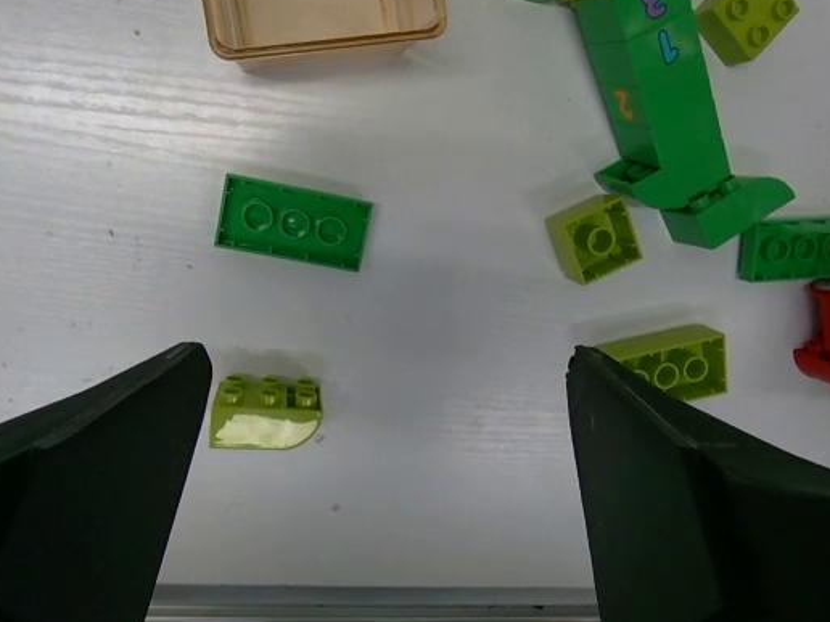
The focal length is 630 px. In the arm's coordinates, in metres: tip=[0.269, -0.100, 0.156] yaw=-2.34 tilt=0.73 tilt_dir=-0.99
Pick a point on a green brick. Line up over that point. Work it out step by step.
Green brick: at (269, 219)
Where the gripper would land: (328, 272)
Error right in the image ≈ -0.026 m
Error up in the image ≈ 0.025 m
Image right, in the arm's axes = (cos(yaw), sin(yaw)) = (cos(-2.34), sin(-2.34)) = (-0.696, -0.718)
Image up, in the arm's axes = (-sin(yaw), cos(yaw)) = (0.718, -0.696)
Move = error right × image right + error up × image up = -0.026 × (-0.696, -0.718) + 0.025 × (0.718, -0.696) = (0.036, 0.001) m
Goal = tip + move = (0.269, -0.100) + (0.036, 0.001) = (0.305, -0.099) m
Length of the move = √(0.036² + 0.001²) = 0.036 m
Lined up already (within 0.02 m)? 0.036 ≥ 0.02, so no
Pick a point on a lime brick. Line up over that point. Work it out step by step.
Lime brick: at (595, 243)
Where the gripper would land: (328, 272)
Error right in the image ≈ 0.126 m
Error up in the image ≈ 0.014 m
Image right, in the arm's axes = (cos(yaw), sin(yaw)) = (cos(-2.34), sin(-2.34)) = (-0.696, -0.718)
Image up, in the arm's axes = (-sin(yaw), cos(yaw)) = (0.718, -0.696)
Move = error right × image right + error up × image up = 0.126 × (-0.696, -0.718) + 0.014 × (0.718, -0.696) = (-0.078, -0.100) m
Goal = tip + move = (0.269, -0.100) + (-0.078, -0.100) = (0.191, -0.200) m
Length of the move = √((-0.078)² + (-0.100)²) = 0.127 m
Lined up already (within 0.02 m)? 0.127 ≥ 0.02, so no
